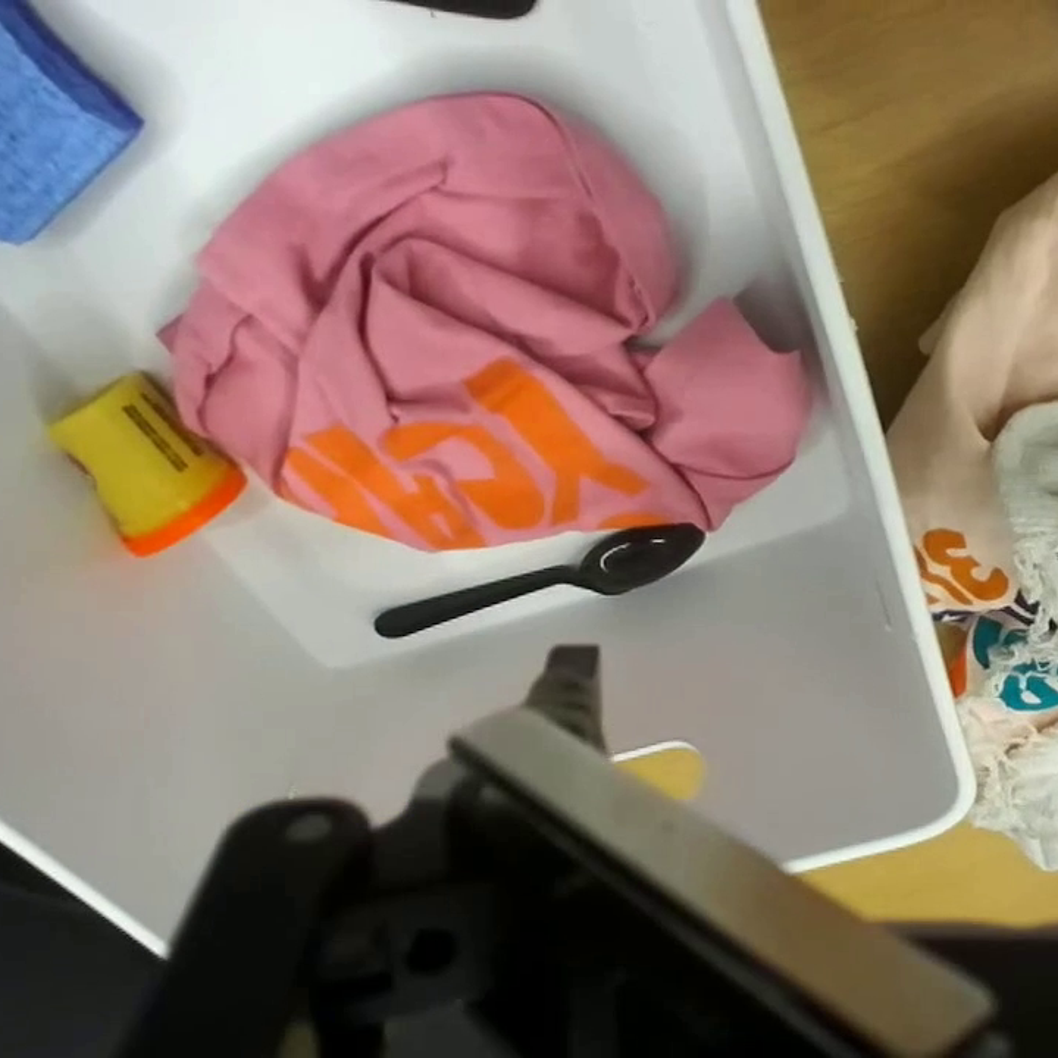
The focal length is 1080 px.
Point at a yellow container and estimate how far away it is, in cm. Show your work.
Location: (172, 482)
Edges: (101, 391), (198, 529)
Size in pixels = √((198 − 101)² + (529 − 391)²) = 169 px
Real size ≈ 5.8 cm
Depth = focal length × real size / size in pixels = 1080 × 5.8 / 169 = 37.1 cm
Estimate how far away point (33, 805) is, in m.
0.348
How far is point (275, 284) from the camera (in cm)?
36.2
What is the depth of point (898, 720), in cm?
38.4
